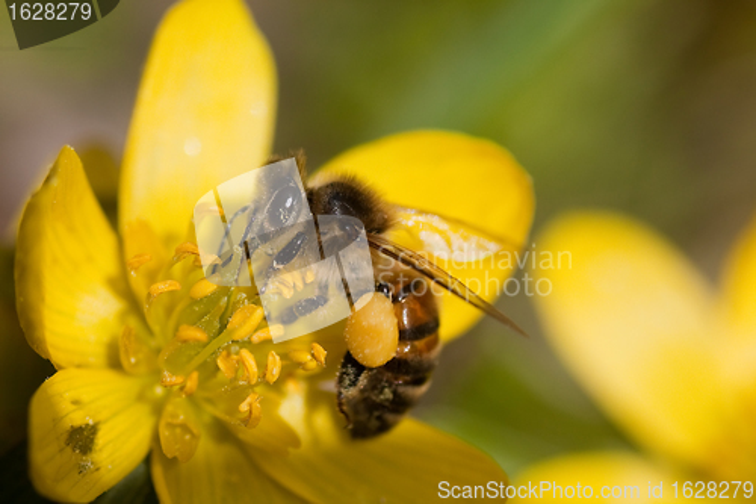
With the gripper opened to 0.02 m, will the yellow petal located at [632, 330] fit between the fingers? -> yes
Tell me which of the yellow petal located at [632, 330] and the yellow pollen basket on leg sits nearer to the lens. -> the yellow pollen basket on leg
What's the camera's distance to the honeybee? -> 0.046 m
